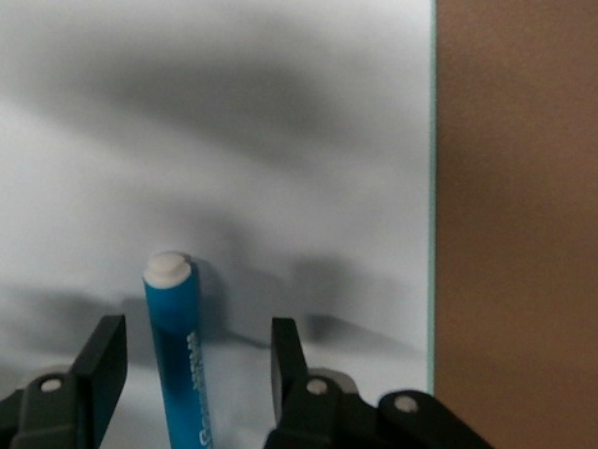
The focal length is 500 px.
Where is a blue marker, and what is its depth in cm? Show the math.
Location: (170, 278)
Opposite edges: (158, 366), (202, 359)
Size in pixels = √((202 - 158)² + (366 - 359)²) = 45 px
Real size ≈ 1.5 cm
Depth = focal length · real size / size in pixels = 500 · 1.5 / 45 = 16.7 cm
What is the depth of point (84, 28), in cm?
14.2
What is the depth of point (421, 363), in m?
0.17
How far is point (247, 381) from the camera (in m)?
0.18
